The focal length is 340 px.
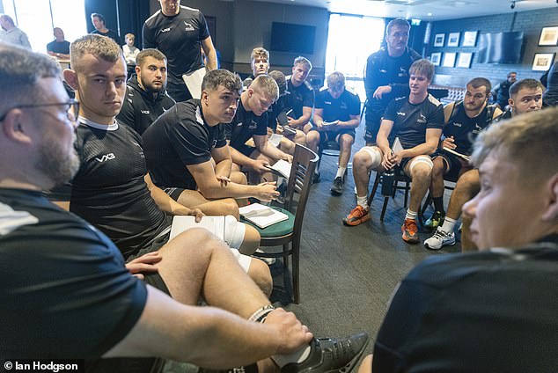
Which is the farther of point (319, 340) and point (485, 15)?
point (485, 15)

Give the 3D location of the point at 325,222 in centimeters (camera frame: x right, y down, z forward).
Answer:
(40, 31, 294)

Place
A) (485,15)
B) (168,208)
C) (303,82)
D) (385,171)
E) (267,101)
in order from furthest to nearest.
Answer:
(485,15) → (303,82) → (385,171) → (267,101) → (168,208)

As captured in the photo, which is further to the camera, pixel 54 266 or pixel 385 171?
pixel 385 171

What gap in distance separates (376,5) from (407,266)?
8.26 m

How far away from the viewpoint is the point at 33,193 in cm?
64

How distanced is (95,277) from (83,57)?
43.0 inches

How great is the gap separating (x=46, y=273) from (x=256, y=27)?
9.81 metres

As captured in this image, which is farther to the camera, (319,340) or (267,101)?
(267,101)

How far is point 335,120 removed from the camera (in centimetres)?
409

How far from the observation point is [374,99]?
3.52 m

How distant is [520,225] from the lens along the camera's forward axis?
1.94 ft

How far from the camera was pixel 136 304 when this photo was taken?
24.3 inches

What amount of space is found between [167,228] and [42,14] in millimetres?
9127

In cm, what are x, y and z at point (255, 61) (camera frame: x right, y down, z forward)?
(-25, -135, 369)

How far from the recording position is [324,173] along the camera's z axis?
425 centimetres

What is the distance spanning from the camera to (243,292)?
1.08 m

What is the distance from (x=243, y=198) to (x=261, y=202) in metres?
0.55

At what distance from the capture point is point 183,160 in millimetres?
1795

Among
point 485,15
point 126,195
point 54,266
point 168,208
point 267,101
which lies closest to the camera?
point 54,266

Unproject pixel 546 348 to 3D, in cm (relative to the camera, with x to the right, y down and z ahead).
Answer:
(40, 24, 51)

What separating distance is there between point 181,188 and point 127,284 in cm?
136

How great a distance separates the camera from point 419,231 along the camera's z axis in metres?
2.88
